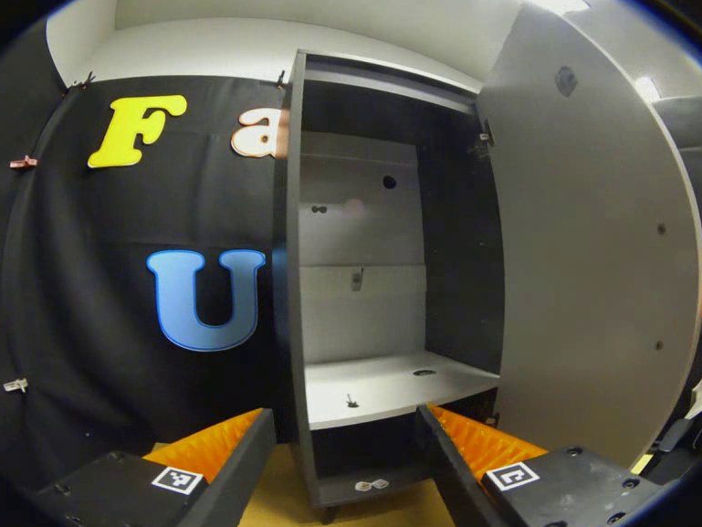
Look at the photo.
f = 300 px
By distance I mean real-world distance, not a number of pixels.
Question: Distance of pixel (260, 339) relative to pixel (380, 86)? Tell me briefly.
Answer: Around 73.5 centimetres, point to point.

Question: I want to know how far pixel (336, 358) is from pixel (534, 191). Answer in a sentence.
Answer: That's roughly 55.8 centimetres.

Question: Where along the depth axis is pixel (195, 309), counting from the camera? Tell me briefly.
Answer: Around 68.4 centimetres.

